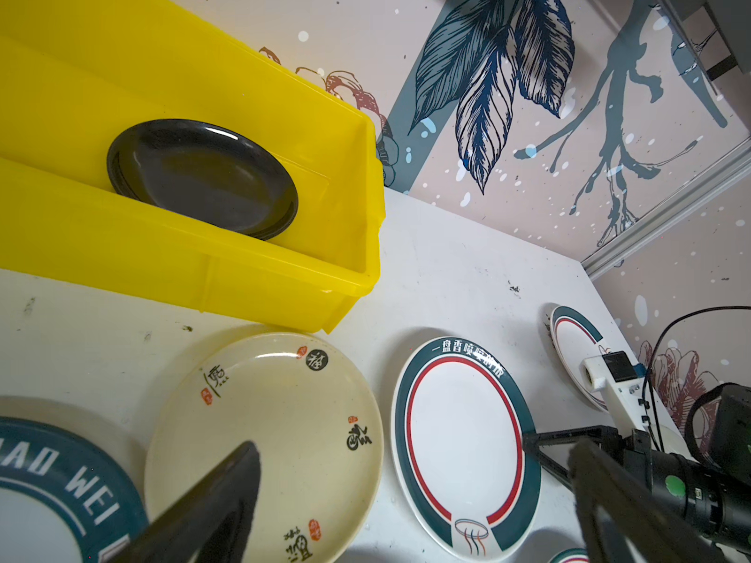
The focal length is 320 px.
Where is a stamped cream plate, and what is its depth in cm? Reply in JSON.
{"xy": [279, 391], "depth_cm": 24.7}
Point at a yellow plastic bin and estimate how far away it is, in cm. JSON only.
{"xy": [75, 69], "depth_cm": 29.6}
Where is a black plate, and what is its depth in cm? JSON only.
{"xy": [182, 165], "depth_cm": 30.7}
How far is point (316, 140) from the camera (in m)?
0.39
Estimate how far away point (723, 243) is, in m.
0.63
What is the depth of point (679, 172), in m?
0.65
